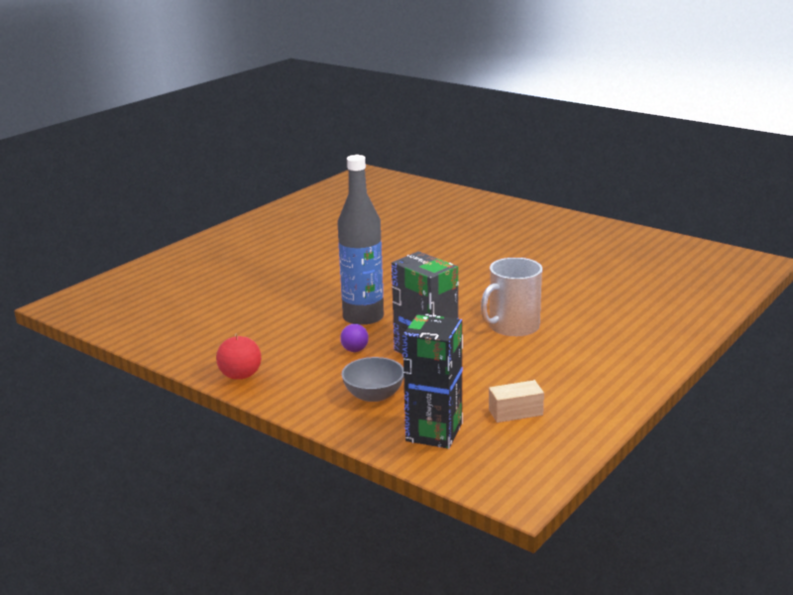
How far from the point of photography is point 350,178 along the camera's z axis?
5.657ft

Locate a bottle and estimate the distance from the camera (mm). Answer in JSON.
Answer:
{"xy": [360, 251], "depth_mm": 1752}

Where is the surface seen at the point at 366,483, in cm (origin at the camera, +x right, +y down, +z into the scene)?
(-8.3, 51.3, 277.6)

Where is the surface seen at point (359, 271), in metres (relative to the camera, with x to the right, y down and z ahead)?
(-0.065, -0.046, 1.769)

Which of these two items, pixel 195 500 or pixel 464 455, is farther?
pixel 195 500

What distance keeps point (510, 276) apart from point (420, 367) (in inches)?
17.74

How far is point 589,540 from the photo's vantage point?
253.4 centimetres

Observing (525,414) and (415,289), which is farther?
(415,289)

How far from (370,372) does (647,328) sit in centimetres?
51.1

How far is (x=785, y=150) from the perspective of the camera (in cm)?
531.8

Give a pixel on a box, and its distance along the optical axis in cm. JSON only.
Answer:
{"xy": [432, 380], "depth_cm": 141.3}

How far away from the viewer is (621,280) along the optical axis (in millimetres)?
1956

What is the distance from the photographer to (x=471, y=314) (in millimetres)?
1839

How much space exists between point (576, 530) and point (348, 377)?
120.6 cm

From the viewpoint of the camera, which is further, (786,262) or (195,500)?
(195,500)

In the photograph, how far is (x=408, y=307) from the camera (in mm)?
1657

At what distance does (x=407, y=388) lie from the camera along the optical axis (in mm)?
1433

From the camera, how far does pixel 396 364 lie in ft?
5.26

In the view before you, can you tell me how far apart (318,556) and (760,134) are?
161.25 inches
